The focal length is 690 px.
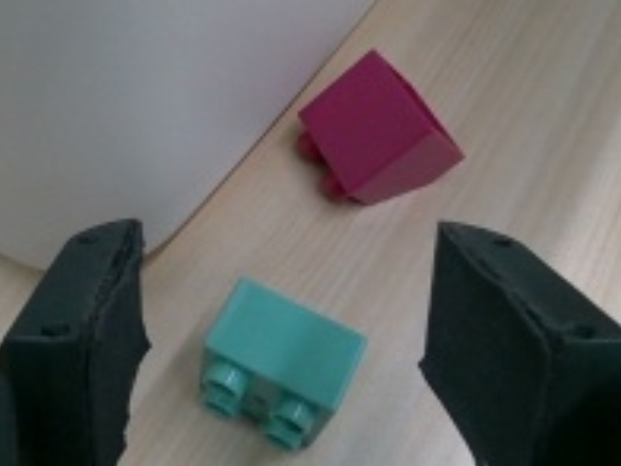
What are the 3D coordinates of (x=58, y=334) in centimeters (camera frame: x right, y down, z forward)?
(-2.8, 1.1, 7.4)

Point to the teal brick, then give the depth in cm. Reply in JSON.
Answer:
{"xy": [283, 366], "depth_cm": 14.6}

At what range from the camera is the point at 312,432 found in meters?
0.158

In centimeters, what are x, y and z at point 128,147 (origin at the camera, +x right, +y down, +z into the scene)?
(-3.5, -1.7, 13.1)

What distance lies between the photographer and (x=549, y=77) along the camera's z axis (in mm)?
248

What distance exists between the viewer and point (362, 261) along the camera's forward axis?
7.79 inches

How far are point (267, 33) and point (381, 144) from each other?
49mm

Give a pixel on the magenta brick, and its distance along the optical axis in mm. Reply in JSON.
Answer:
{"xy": [378, 131], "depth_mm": 193}

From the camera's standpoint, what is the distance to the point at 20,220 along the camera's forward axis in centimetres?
14.2

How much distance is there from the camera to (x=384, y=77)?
19.4cm

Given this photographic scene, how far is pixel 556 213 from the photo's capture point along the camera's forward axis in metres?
0.218

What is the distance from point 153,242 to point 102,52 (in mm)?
72

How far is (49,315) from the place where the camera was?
7.7 cm

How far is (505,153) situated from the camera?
22.7 cm

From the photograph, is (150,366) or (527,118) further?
(527,118)

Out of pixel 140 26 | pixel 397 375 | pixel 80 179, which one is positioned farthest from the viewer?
pixel 397 375

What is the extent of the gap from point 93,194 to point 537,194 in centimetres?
14.0

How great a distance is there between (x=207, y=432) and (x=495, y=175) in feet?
0.392

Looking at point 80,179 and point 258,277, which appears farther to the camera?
point 258,277
